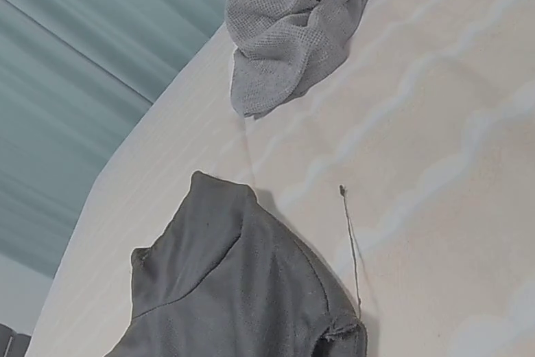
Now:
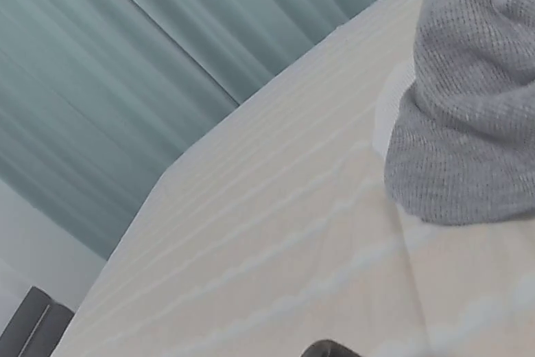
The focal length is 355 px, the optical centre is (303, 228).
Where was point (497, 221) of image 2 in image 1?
[285, 102]
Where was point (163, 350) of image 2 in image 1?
[116, 272]
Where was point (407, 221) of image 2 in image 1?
[246, 121]
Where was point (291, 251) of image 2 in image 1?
[189, 169]
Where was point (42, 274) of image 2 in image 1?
out of view
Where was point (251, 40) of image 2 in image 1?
[153, 42]
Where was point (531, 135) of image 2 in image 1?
[284, 48]
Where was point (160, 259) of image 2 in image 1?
[104, 228]
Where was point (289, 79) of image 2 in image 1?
[188, 68]
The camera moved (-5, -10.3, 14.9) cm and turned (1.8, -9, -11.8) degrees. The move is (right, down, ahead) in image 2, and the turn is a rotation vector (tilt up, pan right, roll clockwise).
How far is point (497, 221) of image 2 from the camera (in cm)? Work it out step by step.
Same point in image 1: (285, 102)
Lens distortion: too large to triangulate
Depth ~ 18.4 cm
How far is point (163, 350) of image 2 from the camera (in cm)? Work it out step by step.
Same point in image 1: (116, 272)
Lens distortion: too large to triangulate
Depth ~ 36.2 cm
